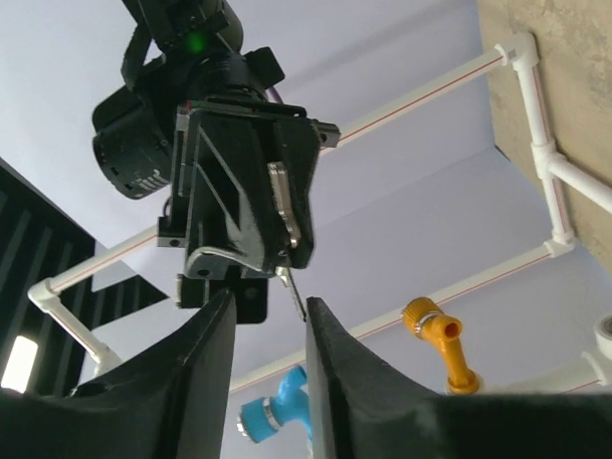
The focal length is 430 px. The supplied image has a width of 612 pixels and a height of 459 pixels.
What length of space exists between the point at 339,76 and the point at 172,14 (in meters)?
0.589

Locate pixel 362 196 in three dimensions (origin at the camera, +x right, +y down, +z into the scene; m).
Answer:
(0.136, -0.080, 1.059)

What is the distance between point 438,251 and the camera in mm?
921

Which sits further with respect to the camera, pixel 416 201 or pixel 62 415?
pixel 416 201

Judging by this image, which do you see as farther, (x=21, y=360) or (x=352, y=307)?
(x=21, y=360)

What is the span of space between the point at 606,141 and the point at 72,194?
0.928 metres

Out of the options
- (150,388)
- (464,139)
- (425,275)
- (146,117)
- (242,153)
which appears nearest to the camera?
(150,388)

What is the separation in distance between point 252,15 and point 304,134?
1.989 ft

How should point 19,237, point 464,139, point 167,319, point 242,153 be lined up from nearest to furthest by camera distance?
point 242,153 < point 464,139 < point 167,319 < point 19,237

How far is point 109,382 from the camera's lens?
7.5 cm

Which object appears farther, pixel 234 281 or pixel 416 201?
pixel 416 201

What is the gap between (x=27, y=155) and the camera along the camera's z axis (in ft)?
2.618

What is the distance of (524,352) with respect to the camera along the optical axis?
741mm

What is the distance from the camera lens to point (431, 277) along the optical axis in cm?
89.2

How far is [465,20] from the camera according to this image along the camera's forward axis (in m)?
0.783

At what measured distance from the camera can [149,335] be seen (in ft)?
3.682

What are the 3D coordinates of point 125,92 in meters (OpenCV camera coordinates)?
(-0.123, -0.093, 0.290)

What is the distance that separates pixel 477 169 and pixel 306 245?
3.163ft

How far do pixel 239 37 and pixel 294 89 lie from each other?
51.7 cm

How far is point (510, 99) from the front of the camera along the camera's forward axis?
800mm

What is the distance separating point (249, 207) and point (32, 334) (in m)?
2.563

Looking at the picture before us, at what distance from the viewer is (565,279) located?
78.3cm

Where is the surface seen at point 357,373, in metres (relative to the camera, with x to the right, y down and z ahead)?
(0.010, 0.027, 0.082)
